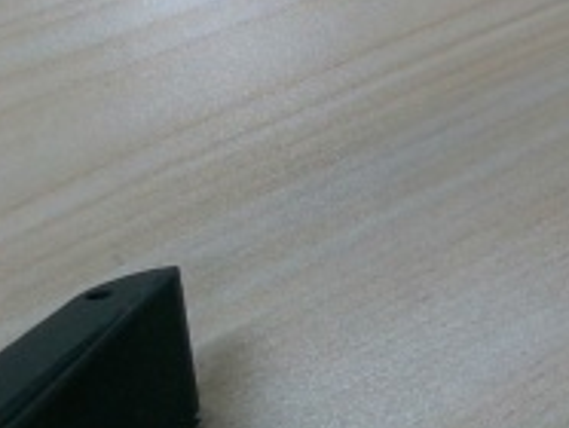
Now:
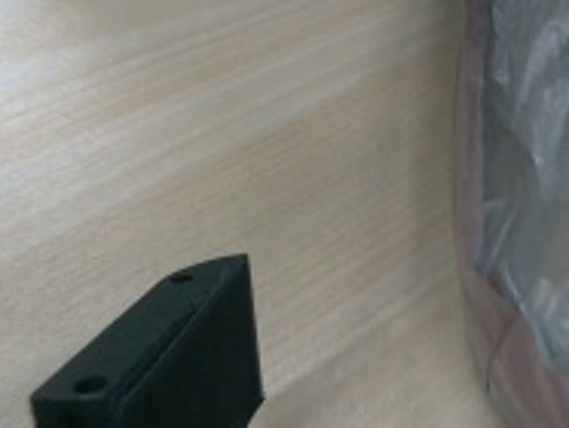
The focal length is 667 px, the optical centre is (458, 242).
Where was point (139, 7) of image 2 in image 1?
out of view
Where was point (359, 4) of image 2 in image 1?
out of view
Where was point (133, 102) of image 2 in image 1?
out of view
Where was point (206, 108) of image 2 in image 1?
out of view
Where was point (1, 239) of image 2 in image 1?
out of view
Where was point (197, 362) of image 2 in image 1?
on the gripper
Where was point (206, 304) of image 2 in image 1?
on the gripper
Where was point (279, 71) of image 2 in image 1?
out of view
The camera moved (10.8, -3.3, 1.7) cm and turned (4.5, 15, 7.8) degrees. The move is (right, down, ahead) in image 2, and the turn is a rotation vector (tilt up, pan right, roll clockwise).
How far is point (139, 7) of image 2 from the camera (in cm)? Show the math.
Same point in image 1: out of view, so can't triangulate
Estimated depth ≈ 16.7 cm
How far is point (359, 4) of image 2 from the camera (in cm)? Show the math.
Same point in image 1: out of view, so can't triangulate
Estimated depth ≈ 18.1 cm
